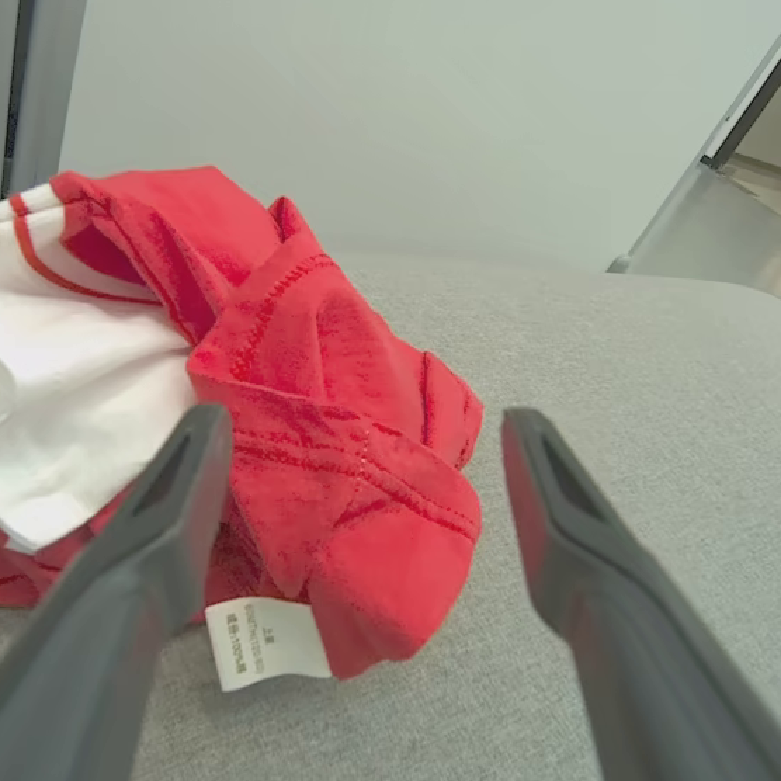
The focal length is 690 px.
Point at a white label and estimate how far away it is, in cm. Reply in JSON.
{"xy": [264, 642], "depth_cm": 18.8}
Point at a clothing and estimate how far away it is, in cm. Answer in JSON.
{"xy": [313, 455], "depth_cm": 17.7}
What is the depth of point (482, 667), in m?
0.244
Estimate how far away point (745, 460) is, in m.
0.438
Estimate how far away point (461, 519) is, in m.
0.191
